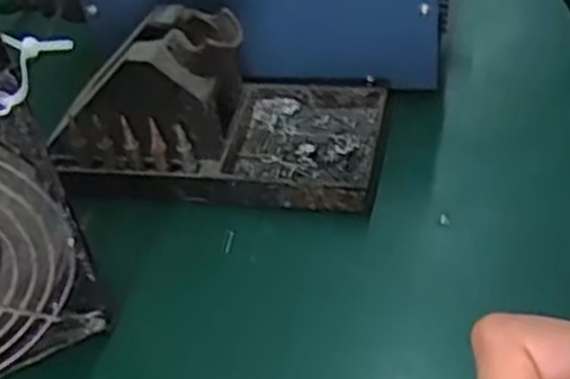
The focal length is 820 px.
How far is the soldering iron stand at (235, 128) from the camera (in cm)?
38.0
